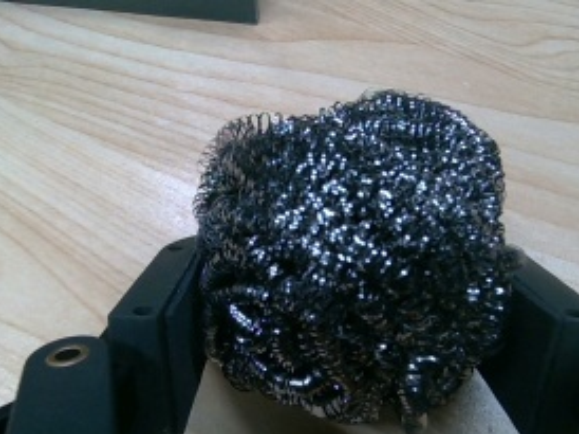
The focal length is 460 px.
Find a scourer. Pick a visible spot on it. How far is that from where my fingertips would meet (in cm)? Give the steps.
Where the fingertips would meet: pixel (335, 280), depth ~ 11.2 cm
Scourer: pixel (360, 261), depth ~ 6.2 cm
Forward = object depth - fingertip depth = 6.2 - 11.2 = -5.0 cm
Right of the fingertips ~ -0.1 cm
Down from the fingertips ~ -0.6 cm
Straight-line distance = sqrt(forward**2 + right**2 + down**2) = sqrt((-5.0)**2 + (-0.1)**2 + (-0.6)**2) = 5.0 cm
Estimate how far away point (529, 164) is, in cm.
13.3
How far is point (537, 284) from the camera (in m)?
0.077
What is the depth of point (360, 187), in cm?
6.6
